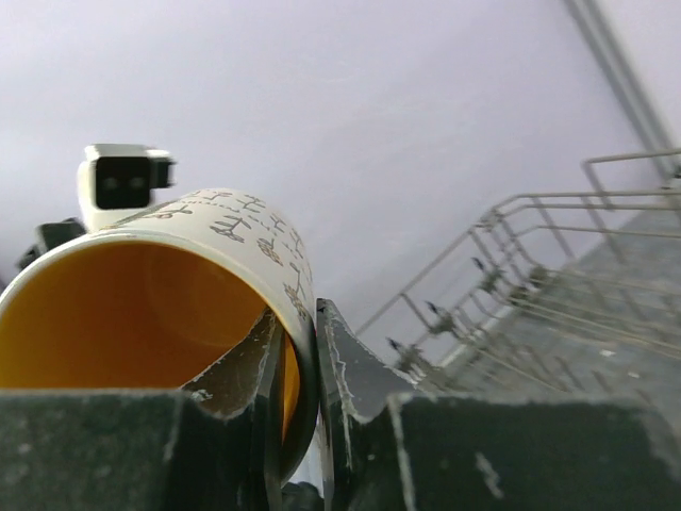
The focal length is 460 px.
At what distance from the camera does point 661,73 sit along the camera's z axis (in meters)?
0.717

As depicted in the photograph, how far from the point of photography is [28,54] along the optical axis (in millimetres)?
631

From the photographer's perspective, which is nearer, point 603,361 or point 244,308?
point 244,308

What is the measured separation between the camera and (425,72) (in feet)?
2.389

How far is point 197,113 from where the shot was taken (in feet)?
2.265

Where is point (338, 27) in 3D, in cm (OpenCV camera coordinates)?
(-0.3, -34.3, 69.2)

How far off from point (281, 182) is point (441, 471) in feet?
2.374

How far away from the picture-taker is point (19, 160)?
0.664 metres

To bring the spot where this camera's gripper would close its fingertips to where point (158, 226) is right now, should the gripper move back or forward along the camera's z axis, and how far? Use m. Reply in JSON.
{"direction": "back", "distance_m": 0.033}

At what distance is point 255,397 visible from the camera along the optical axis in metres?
0.072

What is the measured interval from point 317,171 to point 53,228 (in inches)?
19.48

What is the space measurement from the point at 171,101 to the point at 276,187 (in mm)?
205

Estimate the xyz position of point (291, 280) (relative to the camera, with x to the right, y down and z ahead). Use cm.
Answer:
(-1.4, 0.7, 13.2)

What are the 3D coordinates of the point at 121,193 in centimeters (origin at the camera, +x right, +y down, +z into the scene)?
(-15.6, -4.5, 31.7)

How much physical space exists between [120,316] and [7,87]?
67.6cm

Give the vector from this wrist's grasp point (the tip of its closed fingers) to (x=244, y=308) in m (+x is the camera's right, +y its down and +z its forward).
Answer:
(-0.030, 0.006, 0.052)

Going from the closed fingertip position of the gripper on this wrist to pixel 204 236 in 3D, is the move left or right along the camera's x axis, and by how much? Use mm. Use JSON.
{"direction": "left", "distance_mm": 23}

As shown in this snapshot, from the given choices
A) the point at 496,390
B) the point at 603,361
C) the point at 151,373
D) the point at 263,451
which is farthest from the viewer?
the point at 496,390

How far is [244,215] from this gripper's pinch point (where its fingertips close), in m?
0.036

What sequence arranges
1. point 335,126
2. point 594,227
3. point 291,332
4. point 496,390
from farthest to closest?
point 594,227
point 335,126
point 496,390
point 291,332

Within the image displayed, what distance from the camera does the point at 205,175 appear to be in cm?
71.4

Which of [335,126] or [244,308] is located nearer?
[244,308]

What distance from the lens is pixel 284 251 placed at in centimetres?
14.6

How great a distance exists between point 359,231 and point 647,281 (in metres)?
0.408

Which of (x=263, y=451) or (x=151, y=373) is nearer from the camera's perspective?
(x=263, y=451)

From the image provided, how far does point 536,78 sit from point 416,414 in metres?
0.837

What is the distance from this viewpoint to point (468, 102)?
2.461ft
